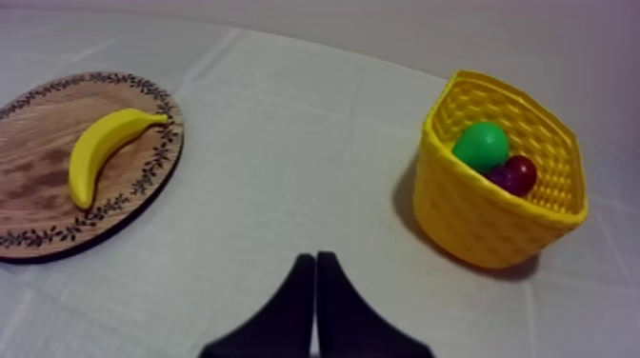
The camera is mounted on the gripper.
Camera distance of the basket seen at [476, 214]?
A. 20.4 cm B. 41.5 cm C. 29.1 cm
C. 29.1 cm
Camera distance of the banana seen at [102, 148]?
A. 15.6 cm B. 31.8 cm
B. 31.8 cm
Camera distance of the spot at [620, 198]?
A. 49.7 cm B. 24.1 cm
A. 49.7 cm
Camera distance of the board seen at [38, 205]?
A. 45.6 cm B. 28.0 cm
B. 28.0 cm
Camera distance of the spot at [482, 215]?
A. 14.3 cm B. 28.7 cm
B. 28.7 cm
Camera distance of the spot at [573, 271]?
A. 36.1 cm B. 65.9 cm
A. 36.1 cm
